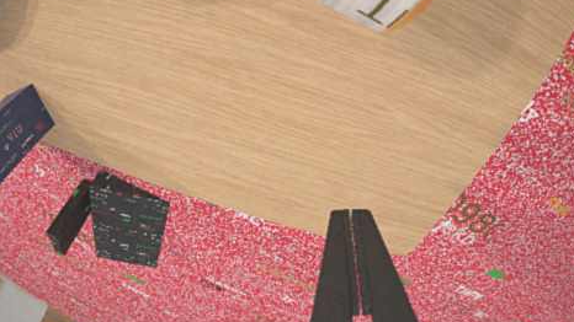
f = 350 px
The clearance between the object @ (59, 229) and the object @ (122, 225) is 4 millimeters.
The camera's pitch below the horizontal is 49 degrees.
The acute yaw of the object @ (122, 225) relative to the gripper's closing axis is 63 degrees.
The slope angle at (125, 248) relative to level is 16 degrees.
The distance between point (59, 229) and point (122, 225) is 72 millimeters.
